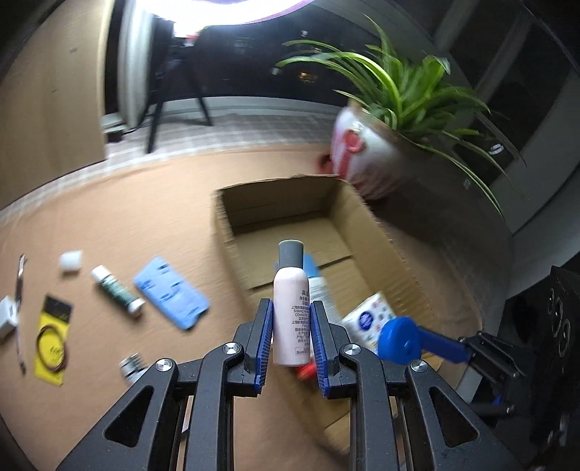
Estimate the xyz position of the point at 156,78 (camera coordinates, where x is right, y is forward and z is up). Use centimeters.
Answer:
(-21.5, 23.1, 26.8)

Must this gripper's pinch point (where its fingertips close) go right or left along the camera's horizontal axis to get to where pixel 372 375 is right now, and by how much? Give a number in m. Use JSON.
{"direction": "right", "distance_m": 0.028}

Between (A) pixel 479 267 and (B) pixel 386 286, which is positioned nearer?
(B) pixel 386 286

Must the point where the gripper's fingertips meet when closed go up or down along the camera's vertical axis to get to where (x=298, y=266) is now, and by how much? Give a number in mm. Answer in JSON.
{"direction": "up", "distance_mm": 23}

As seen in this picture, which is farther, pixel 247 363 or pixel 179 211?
pixel 179 211

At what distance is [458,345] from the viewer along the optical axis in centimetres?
12.7

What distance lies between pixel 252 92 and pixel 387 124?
0.370 meters

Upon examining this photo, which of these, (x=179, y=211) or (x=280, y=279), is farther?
(x=179, y=211)

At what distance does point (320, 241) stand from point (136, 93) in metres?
0.430

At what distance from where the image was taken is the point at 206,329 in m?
0.191

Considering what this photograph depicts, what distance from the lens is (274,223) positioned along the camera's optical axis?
0.907 feet

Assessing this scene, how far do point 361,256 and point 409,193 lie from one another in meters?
0.301

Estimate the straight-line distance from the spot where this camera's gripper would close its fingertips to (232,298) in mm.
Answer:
105

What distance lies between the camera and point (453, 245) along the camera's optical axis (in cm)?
42.4

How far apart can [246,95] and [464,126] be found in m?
1.369

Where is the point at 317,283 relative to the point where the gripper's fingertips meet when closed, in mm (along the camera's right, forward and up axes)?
(25, 82, -2)

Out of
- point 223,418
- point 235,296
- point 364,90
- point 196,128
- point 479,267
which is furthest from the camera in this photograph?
point 479,267

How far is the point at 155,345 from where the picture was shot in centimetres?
16.4

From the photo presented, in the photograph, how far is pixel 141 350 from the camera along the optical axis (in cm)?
15.5

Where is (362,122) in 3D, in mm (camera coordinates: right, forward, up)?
(95, 253, 164)

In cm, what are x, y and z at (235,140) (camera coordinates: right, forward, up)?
(-10.2, 37.0, 19.5)

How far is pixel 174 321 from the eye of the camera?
18.3 centimetres

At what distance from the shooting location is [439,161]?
0.776 metres

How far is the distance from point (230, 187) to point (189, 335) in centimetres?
14.9

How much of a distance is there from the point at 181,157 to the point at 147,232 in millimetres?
148

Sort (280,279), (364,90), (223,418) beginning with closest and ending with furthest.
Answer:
(223,418) < (280,279) < (364,90)

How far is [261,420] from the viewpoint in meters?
0.157
